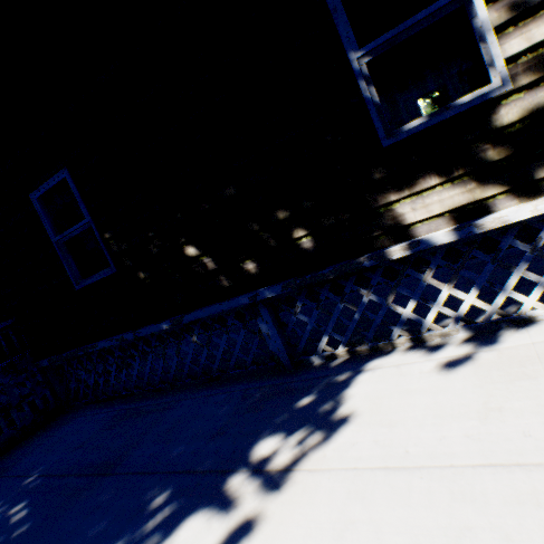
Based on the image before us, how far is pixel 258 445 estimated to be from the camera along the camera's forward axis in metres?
3.23

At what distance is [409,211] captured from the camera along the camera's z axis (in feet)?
10.6

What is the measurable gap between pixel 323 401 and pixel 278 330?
3.76 ft

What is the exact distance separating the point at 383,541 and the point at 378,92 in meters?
12.3

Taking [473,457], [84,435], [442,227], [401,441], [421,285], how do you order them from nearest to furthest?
[473,457] < [401,441] < [442,227] < [421,285] < [84,435]

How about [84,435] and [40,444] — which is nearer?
[84,435]

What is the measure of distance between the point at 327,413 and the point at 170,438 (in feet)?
6.30

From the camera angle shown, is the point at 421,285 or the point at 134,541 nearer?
the point at 134,541

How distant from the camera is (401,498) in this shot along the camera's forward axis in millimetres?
2106

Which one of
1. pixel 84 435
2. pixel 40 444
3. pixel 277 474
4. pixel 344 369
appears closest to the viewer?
pixel 277 474

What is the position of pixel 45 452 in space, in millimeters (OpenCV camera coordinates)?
(-3207, 2555, 5343)

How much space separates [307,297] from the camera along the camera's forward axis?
4.11 m

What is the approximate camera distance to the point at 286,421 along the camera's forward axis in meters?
3.39

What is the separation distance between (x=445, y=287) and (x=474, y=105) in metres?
1.62

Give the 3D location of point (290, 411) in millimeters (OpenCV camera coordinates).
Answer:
(192, 1336, 3515)

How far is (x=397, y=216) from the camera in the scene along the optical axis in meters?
3.30

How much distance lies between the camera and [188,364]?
529 centimetres

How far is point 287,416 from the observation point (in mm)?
3467

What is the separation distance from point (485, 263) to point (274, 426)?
374 cm

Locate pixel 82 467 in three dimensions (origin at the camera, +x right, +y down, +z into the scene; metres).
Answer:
(-2.19, 2.26, 4.36)

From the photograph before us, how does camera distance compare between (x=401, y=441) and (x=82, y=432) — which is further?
(x=82, y=432)

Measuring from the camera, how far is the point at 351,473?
2457 millimetres

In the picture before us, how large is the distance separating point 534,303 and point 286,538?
276cm
